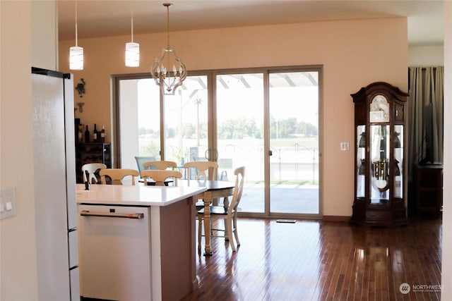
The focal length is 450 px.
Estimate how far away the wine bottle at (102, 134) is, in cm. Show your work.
Edges: (103, 125), (103, 143)
Actual size ≈ 30.4 cm
Apparent size = 143 - 125 = 18 px
Depth = focal length · actual size / apparent size = 450 · 30.4 / 18 = 760.0 cm
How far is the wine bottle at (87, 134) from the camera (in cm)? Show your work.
Edges: (86, 124), (87, 143)
Actual size ≈ 31.2 cm
Apparent size = √((87 - 86)² + (143 - 124)²) = 19 px
Depth = focal length · actual size / apparent size = 450 · 31.2 / 19 = 738.9 cm
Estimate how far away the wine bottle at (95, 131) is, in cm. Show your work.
Edges: (96, 123), (96, 142)
Actual size ≈ 31.7 cm
Apparent size = 142 - 123 = 19 px
Depth = focal length · actual size / apparent size = 450 · 31.7 / 19 = 750.8 cm
